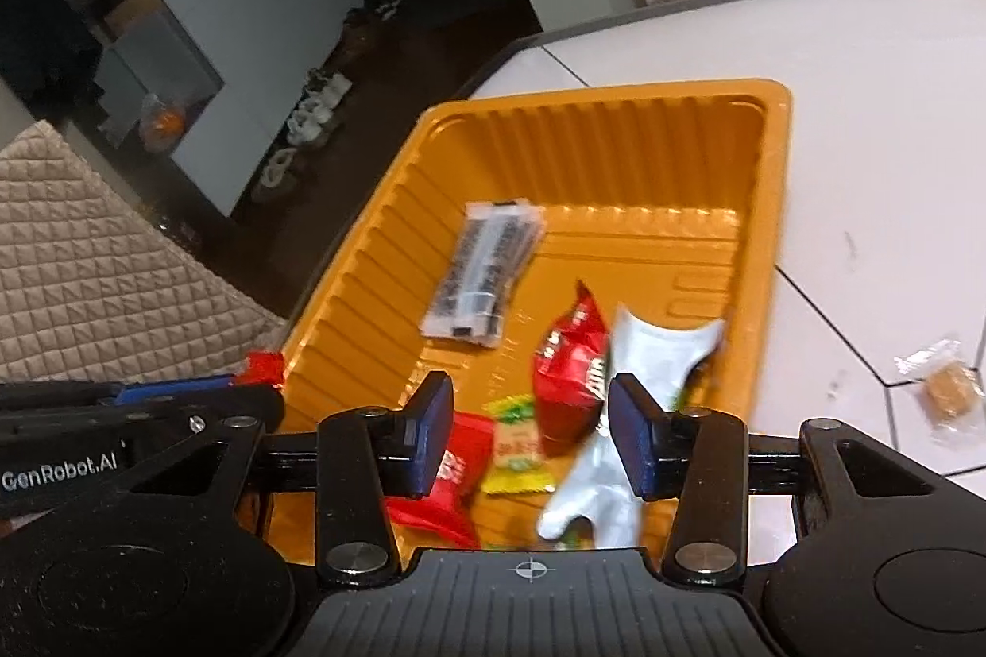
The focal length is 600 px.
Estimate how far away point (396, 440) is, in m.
0.096
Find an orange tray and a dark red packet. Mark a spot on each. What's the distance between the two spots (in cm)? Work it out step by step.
Orange tray: at (657, 187), depth ≈ 32.2 cm
Dark red packet: at (569, 366), depth ≈ 24.2 cm
Offset in the image plane ≈ 9.8 cm
Depth offset = 32.2 - 24.2 = 8.0 cm
Total distance = √(offset in the image plane² + depth offset²) = √(9.8² + 8.0²) = 12.7 cm
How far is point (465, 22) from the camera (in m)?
2.375
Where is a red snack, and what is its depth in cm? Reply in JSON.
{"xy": [467, 456], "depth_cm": 25.2}
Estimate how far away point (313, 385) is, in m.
0.274
